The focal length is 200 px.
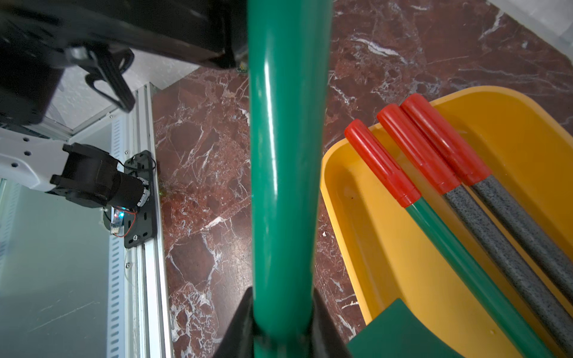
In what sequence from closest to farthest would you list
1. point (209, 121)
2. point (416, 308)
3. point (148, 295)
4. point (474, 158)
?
point (474, 158)
point (416, 308)
point (148, 295)
point (209, 121)

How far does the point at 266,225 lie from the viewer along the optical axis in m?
0.060

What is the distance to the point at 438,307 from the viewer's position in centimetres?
24.2

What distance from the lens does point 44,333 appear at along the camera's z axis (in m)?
0.400

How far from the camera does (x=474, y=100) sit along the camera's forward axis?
24.8 centimetres

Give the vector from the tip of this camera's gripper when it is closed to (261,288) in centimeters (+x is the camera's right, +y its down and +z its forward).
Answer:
(-0.7, -1.8, -2.9)

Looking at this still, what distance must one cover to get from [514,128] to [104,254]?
697 millimetres

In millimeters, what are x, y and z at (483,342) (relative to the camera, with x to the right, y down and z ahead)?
(226, 167, 222)

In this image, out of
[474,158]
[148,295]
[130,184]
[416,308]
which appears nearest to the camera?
[474,158]

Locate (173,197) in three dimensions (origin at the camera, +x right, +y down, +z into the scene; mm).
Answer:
(-218, 32, 414)

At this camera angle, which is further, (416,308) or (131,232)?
(131,232)

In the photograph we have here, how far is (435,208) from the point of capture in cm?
26.6

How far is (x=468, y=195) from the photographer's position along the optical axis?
0.210m

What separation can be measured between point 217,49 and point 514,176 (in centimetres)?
36.9

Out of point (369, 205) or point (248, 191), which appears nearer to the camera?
point (369, 205)

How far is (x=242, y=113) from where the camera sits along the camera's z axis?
1.420 ft

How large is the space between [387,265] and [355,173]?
0.420 feet

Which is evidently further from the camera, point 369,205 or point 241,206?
point 241,206

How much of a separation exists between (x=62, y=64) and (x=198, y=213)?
0.990 feet

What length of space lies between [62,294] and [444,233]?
0.679 m

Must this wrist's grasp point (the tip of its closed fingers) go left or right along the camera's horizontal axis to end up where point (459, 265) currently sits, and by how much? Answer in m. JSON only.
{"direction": "right", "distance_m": 0.184}

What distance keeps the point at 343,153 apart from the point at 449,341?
23.9 centimetres

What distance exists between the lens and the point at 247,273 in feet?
1.062

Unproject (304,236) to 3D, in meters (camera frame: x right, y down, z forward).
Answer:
(0.007, 0.016, 0.061)

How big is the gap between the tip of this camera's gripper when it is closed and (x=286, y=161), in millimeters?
68

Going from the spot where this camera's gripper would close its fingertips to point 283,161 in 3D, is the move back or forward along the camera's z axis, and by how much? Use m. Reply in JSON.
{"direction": "back", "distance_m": 0.040}

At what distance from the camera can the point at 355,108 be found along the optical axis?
360 mm
